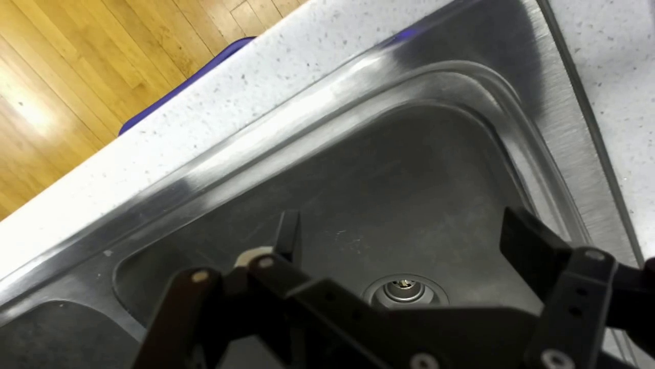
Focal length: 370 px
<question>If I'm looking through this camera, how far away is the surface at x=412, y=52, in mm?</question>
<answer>208 millimetres.</answer>
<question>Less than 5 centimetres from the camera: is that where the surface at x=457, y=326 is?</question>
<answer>No.</answer>
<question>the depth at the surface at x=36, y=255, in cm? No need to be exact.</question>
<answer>33 centimetres.</answer>
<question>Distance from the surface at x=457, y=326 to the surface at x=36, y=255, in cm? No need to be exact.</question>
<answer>37 centimetres.</answer>
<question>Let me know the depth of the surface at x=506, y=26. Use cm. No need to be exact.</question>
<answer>20 centimetres.</answer>
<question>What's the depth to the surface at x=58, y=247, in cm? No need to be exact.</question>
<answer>32 centimetres.</answer>
